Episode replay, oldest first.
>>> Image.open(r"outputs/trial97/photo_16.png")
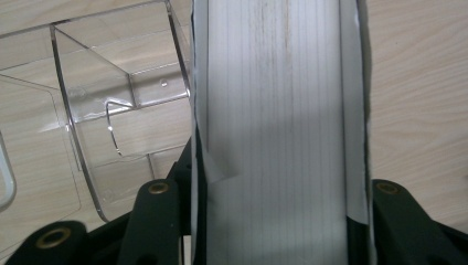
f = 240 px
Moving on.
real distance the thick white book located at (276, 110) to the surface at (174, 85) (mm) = 239
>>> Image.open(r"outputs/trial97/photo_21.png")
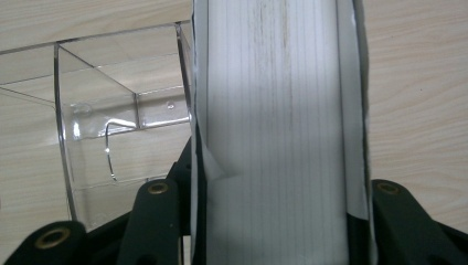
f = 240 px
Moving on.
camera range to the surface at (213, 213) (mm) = 68
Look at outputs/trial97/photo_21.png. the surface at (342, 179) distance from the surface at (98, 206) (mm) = 278
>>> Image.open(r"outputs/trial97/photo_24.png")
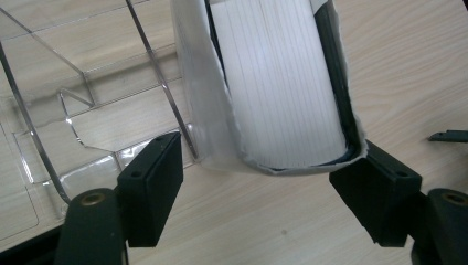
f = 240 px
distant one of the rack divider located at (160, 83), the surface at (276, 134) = rack divider located at (160, 83)
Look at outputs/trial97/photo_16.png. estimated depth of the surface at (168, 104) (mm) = 287
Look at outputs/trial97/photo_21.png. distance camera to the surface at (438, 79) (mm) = 278
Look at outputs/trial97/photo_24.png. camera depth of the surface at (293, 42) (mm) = 80
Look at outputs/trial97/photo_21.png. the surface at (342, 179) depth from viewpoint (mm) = 67
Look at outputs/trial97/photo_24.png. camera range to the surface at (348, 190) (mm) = 92
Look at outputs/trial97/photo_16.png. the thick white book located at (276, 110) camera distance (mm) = 68
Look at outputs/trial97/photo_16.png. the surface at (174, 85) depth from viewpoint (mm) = 287
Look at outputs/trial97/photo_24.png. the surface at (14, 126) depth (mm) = 249
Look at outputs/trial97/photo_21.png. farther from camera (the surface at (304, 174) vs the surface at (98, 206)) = surface at (98, 206)
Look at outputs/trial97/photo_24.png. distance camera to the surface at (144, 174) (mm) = 69
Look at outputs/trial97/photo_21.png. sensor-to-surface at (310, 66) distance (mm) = 69
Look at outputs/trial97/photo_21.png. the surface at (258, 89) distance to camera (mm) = 69
